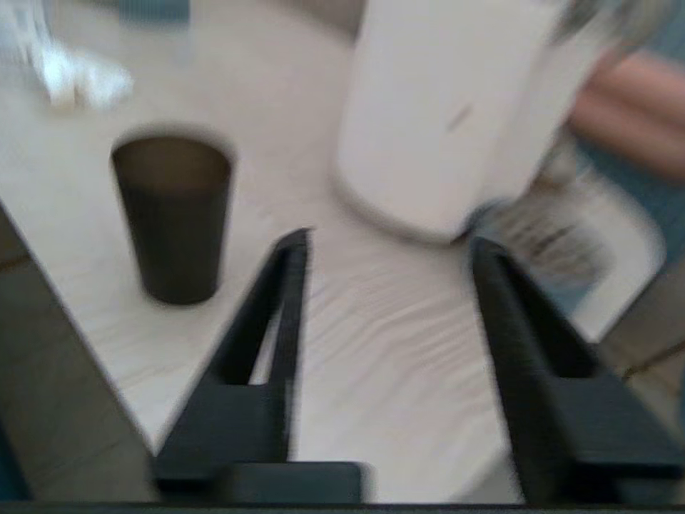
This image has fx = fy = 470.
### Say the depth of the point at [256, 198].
Estimated at 50.2 centimeters.

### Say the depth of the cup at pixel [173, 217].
Estimated at 31.1 centimeters.

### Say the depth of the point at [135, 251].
Estimated at 34.8 centimeters.

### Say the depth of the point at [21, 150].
Estimated at 49.8 centimeters.

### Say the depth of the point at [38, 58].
Estimated at 58.6 centimeters.

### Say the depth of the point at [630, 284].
Estimated at 47.4 centimeters.

